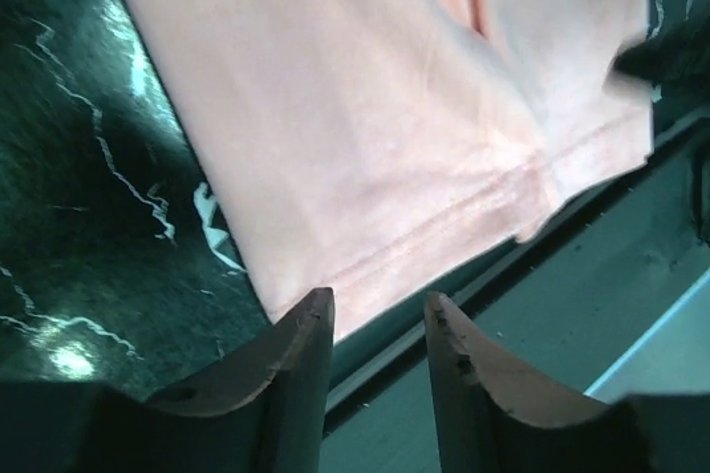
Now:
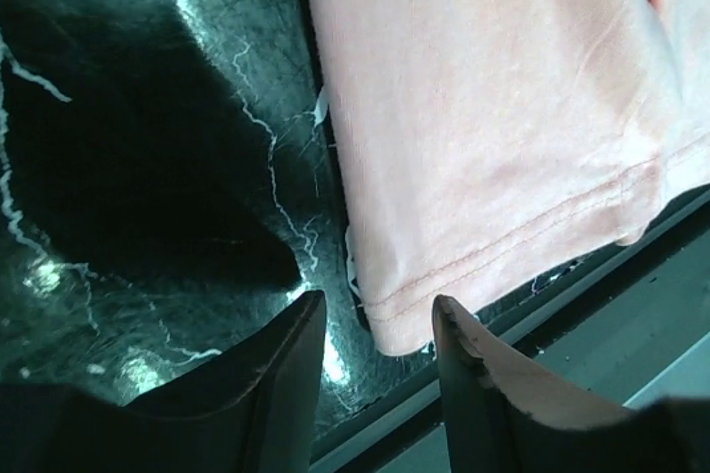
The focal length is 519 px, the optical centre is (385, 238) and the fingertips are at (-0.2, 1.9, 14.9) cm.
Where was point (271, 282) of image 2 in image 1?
[127, 249]
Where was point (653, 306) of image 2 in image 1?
[589, 278]
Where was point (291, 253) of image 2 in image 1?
[142, 219]
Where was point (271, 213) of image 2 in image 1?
[109, 180]
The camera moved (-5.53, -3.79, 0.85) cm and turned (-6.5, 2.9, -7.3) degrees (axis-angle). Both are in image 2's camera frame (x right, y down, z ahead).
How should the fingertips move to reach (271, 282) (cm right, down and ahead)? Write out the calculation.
Same point in image 1: (127, 249)
Lens distortion: small
Without the rotation = (127, 249) rotated by (6.5, -2.9, 7.3) degrees = (96, 154)
Disparity in x = 96 − 271 = -175 px
Pixels from centre = 96 − 385 = -289 px
Depth = (focal length × move right − pixels from centre × move ahead) / disparity = (519 × (-5.53) − (-289) × 0.85) / (-175) = (-2870.07 − (-245.65)) / (-175) = -2624.42 / (-175) = 15.0 cm
Right of the camera = (x − centre x) × depth / focal length = (271 − 385) × 15.0 / 519 = -3.3 cm
Down from the camera = (y − centre y) × depth / focal length = (282 − 238) × 15.0 / 519 = 1.3 cm
From the fingertips = (right, down, depth) − fingertips = (-3.3, 1.3, 15.0) − (-0.2, 1.9, 14.9) = (-3.1, -0.6, 0.1) cm
Between the fingers? maybe
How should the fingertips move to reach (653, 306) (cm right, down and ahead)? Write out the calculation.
Same point in image 1: (589, 278)
Lens distortion: small
Without the rotation = (589, 278) rotated by (6.5, -2.9, 7.3) degrees = (556, 242)
Disparity in x = 556 − 653 = -97 px
Pixels from centre = 556 − 385 = 171 px
Depth = (focal length × move right − pixels from centre × move ahead) / disparity = (519 × (-5.53) − 171 × 0.85) / (-97) = (-2870.07 − 145.35) / (-97) = -3015.42 / (-97) = 31.1 cm
Right of the camera = (x − centre x) × depth / focal length = (653 − 385) × 31.1 / 519 = 16.1 cm
Down from the camera = (y − centre y) × depth / focal length = (306 − 238) × 31.1 / 519 = 4.1 cm
From the fingertips = (right, down, depth) − fingertips = (16.1, 4.1, 31.1) − (-0.2, 1.9, 14.9) = (16.3, 2.2, 16.2) cm
Between the fingers? no
